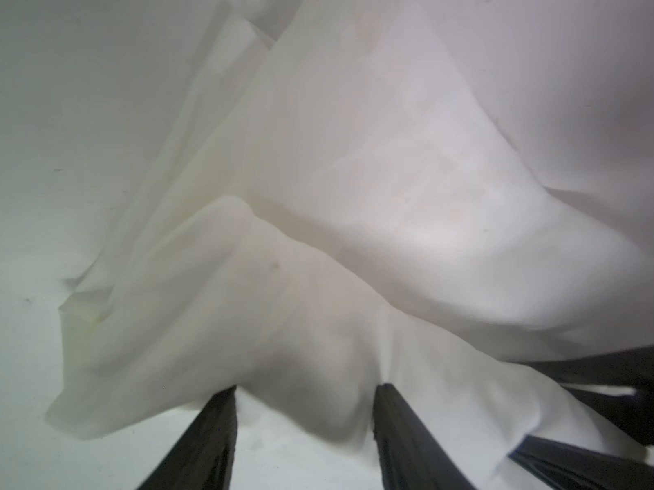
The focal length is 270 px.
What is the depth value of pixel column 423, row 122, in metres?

0.124

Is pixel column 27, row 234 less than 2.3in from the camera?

Nope

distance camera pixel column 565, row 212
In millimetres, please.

153

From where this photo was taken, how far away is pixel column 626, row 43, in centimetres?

13.4

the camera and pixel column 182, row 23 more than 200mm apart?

Nope

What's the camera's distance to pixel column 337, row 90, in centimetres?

11.4

